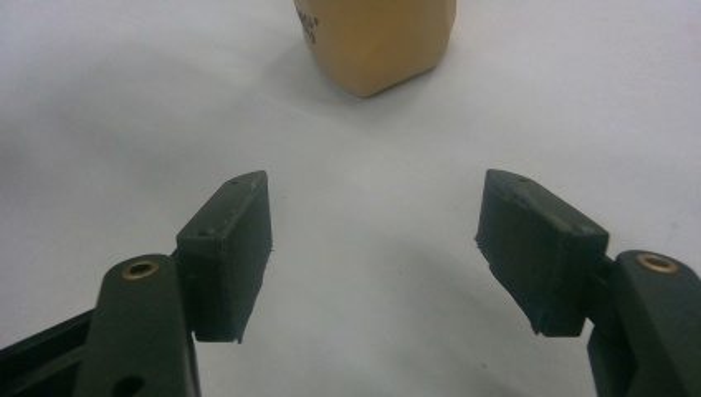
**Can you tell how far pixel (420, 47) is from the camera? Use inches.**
6.2

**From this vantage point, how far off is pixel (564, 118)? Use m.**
0.153

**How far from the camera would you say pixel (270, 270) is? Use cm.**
13.9

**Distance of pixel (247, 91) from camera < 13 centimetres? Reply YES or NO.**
NO

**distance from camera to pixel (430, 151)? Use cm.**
15.6

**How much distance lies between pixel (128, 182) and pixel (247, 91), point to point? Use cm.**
7.6

